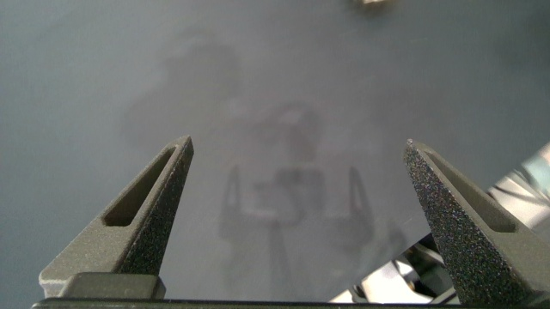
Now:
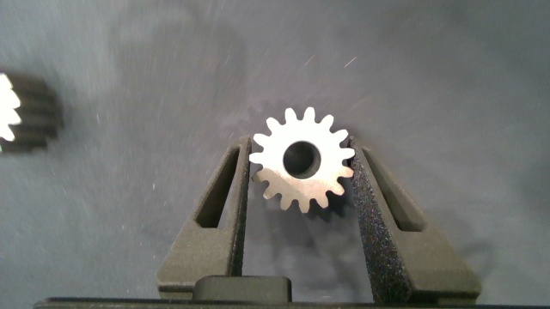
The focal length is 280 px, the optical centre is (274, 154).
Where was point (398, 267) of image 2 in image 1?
on the gripper
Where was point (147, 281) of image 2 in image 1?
[269, 37]
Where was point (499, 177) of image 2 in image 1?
[487, 36]
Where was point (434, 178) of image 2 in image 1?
[449, 27]
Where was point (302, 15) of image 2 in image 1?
out of view
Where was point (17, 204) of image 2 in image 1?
out of view
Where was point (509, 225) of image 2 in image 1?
[486, 66]
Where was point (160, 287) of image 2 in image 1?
on the gripper
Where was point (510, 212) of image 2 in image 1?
[489, 58]
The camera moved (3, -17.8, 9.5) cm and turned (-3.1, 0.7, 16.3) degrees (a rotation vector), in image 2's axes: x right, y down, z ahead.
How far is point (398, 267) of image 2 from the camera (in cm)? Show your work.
In image 1: it moves with the camera, so can't triangulate
Depth ≈ 7.0 cm
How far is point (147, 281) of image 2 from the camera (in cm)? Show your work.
In image 1: (269, 37)
Lens distortion: small
Corrected for the turn = (269, 37) rotated by (3.1, -0.7, -16.3) degrees = (230, 26)
Parallax in y = 26 − 281 = -255 px
Pixels from centre = 26 − 154 = -128 px
Depth = (focal length × move down − pixels from centre × move ahead) ÷ parallax = (280 × (-17.8) − (-128) × 9.5) ÷ (-255) = (-4984 − (-1216)) ÷ (-255) = -3768 ÷ (-255) = 14.8 cm
